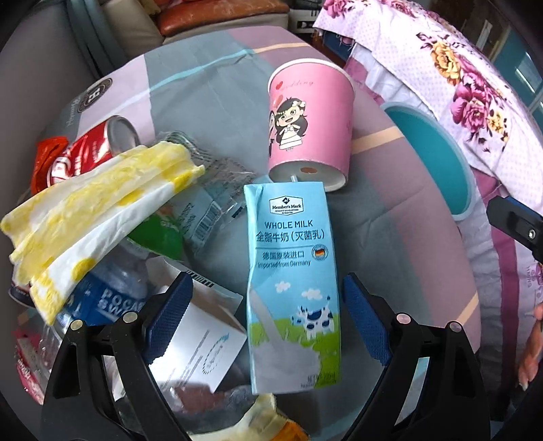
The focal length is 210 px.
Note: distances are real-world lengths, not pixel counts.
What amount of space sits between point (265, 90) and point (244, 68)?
0.058 m

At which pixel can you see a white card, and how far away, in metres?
(200, 343), 0.104 metres

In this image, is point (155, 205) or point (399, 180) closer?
point (155, 205)

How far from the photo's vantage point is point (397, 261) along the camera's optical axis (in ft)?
0.463

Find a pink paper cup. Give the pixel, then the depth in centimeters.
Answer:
[311,122], 11.2 centimeters

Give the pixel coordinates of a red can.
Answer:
(91, 149)

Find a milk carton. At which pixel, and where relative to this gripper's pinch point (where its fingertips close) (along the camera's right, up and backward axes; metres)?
(293, 288), offset (0.014, 0.000, 0.027)

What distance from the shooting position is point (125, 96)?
0.678 ft

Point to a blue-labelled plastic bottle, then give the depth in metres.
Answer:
(112, 295), 0.087 metres

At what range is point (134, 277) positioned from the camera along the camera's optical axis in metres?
0.105

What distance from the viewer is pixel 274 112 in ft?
0.422

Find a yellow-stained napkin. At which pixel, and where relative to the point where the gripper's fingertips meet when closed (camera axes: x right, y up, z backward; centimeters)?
[91, 217], offset (-8.8, 3.7, 5.3)

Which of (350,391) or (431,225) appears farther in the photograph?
(431,225)

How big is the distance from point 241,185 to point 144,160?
7.5 cm

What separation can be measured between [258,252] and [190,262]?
0.063 m

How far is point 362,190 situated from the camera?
159 millimetres

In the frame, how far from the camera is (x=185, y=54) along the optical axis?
0.232m

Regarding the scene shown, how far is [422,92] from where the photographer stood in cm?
32.5

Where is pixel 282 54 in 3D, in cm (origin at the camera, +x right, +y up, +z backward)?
(2.4, 23.2, -22.3)

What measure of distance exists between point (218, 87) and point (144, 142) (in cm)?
10.2

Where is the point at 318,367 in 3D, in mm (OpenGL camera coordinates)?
(28, -78, -88)

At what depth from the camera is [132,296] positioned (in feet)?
0.322
